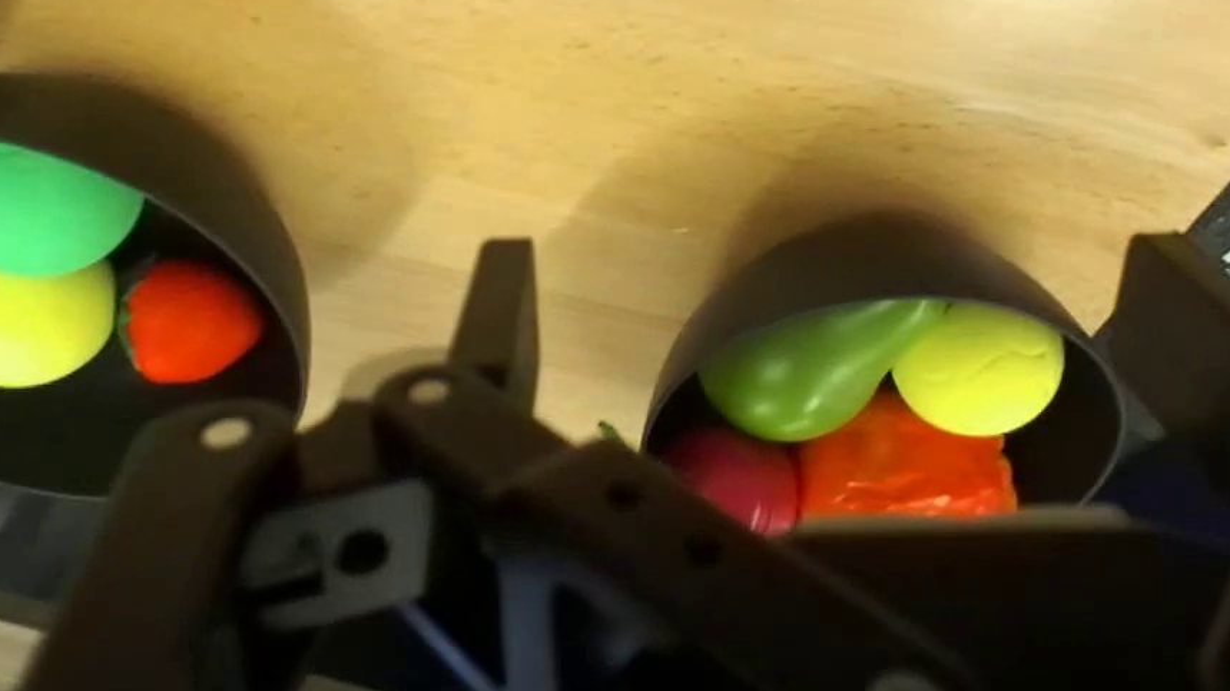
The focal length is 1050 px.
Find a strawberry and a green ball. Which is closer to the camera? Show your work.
Strawberry: at (188, 319), depth ≈ 35.9 cm
Green ball: at (30, 202), depth ≈ 30.3 cm
Depths: 30.3 < 35.9
Answer: green ball
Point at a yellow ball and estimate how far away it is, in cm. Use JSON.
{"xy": [15, 319], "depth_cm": 33.2}
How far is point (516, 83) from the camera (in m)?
0.337
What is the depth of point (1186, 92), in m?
0.329
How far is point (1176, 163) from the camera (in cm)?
34.7
